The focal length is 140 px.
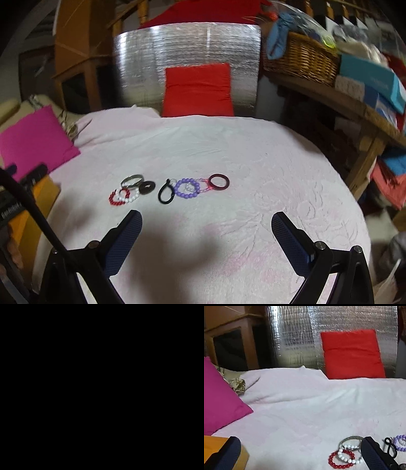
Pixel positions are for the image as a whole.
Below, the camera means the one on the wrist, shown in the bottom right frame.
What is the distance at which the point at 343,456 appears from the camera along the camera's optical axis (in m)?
0.299

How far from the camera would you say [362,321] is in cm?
88.7

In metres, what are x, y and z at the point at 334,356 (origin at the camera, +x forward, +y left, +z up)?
(0.882, -0.190, 0.206)

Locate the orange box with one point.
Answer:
(208, 453)

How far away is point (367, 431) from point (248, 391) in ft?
1.757

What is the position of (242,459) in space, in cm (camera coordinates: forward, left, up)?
(26.4, 13.9, -15.9)

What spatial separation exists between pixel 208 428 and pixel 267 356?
0.767 metres

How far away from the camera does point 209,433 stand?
394mm

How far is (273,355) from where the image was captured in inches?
43.29

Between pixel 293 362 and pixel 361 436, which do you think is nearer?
pixel 361 436

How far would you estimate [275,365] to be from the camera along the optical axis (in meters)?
1.131

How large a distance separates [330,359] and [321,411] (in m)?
0.492

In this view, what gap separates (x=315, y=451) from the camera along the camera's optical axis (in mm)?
324

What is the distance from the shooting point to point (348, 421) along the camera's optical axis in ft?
1.356

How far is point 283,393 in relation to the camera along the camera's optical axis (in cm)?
62.6

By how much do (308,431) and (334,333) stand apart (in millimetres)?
767

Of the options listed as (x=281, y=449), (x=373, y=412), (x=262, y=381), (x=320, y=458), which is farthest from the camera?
(x=262, y=381)

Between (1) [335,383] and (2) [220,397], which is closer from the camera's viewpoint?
(2) [220,397]
